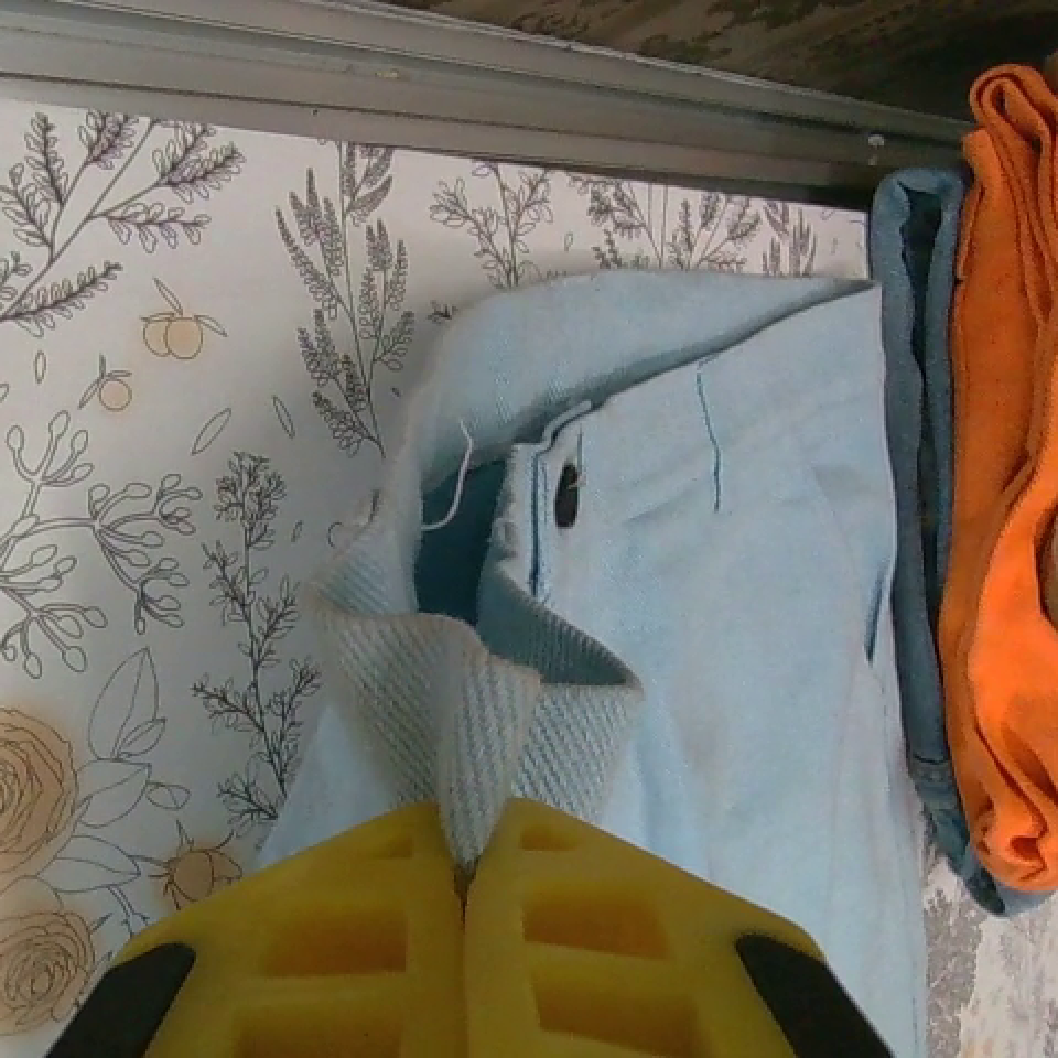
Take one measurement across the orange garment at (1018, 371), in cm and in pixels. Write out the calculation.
True span ≈ 32.3 cm
Endpoints: (1018, 67), (1018, 887)
Apparent span = 887 - 67 = 820 px
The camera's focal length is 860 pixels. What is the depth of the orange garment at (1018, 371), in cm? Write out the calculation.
Distance = focal length · true span / apparent span = 860 · 32.3 / 820 = 33.9 cm
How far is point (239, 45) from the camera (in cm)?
20.1
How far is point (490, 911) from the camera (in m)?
0.068
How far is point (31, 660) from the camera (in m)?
0.180
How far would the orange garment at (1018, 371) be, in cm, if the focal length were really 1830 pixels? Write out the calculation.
Distance = focal length · true span / apparent span = 1830 · 32.3 / 820 = 72.1 cm
